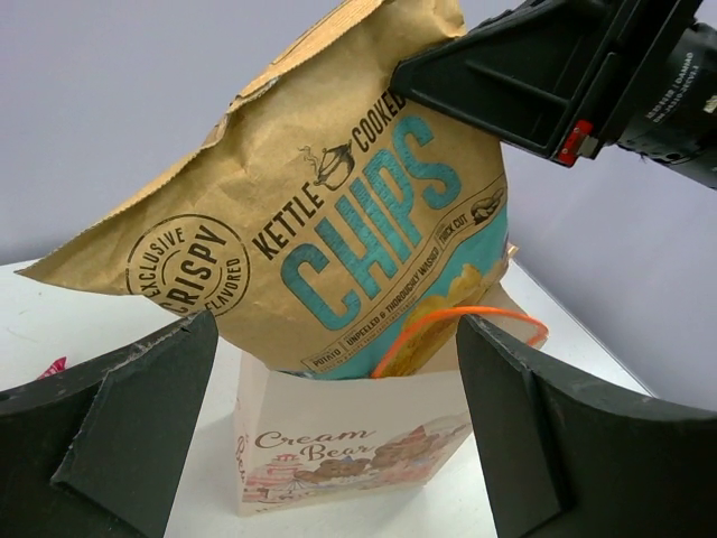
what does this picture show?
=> a robot gripper holding a brown bag of kettle cooked chips at the opening of a pale bag printed with 'cream bear'.
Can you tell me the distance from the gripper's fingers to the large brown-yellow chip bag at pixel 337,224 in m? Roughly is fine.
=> 0.06 meters
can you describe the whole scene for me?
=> a black robot gripper on the right is holding the top of a brown bag of kettle cooked chips, which is in or just above a pale bag with an orange handle and bear artwork. it's all on a white surface in front of a plain greyish wall. two dark gripper fingers from the camera's own side stick up at the bottom of the view.
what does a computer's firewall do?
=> filters network traffic to block unwanted connections
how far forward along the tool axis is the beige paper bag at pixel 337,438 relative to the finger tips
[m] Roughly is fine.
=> 0.03 meters
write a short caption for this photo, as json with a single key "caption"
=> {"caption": "a robot gripper holds a bag of kettle cooked chips over a cream bear bag"}
